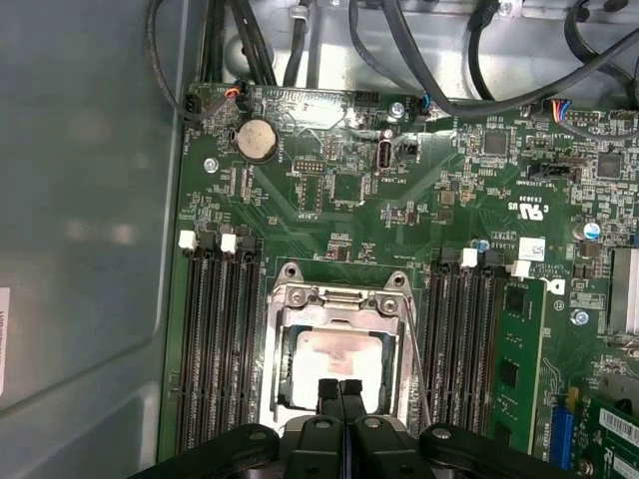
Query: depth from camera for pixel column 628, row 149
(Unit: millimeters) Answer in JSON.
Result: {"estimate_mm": 200}
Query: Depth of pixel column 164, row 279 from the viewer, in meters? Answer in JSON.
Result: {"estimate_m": 0.203}
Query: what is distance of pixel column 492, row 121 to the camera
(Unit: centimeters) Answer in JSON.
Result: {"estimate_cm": 20.3}
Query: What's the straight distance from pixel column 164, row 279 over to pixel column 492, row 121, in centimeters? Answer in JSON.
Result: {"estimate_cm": 18.8}
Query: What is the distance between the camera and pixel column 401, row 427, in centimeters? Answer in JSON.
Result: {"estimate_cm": 11.1}
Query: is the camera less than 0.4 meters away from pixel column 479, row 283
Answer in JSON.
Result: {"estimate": true}
